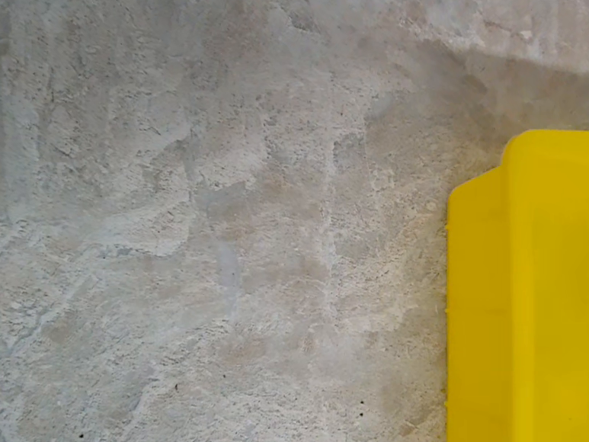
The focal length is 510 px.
What's the depth to point column 177, row 171, in mm? Just the number. 254
Depth to point column 379, row 258, please. Use mm. Just the number. 268
Camera distance of point column 20, row 135, in mm? Just the number. 245
Point column 123, row 26 and point column 509, row 177: which of them is farther from the lens? point column 123, row 26
How much distance separates the camera from point column 202, row 348, in mm? Just the number. 247
Any idea how far point column 379, row 258 is from point column 202, row 348, in mm? Just the number. 96
Less than 400 millimetres from the camera: is that where point column 449, row 213 is? Yes or no? Yes
